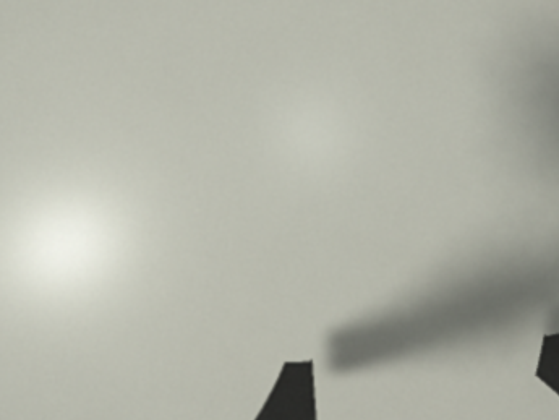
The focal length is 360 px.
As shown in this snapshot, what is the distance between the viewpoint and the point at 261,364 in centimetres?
9.7

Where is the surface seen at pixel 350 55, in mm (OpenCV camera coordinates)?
(18, -41, 88)

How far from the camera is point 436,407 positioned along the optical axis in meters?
0.095

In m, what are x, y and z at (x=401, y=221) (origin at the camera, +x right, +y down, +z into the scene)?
(0.032, 0.003, 0.091)

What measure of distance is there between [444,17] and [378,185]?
2.08 inches

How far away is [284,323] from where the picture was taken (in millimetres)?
96

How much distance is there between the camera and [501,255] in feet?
0.294

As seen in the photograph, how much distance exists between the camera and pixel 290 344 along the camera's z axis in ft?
0.316

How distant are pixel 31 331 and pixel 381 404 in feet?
0.397

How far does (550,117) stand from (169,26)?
4.51 inches

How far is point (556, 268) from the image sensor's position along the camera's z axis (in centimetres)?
8.8

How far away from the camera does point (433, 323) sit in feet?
0.304

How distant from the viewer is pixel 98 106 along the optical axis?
9.4 cm

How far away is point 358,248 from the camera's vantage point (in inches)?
3.64

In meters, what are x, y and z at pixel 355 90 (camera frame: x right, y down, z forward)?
(0.019, -0.031, 0.089)
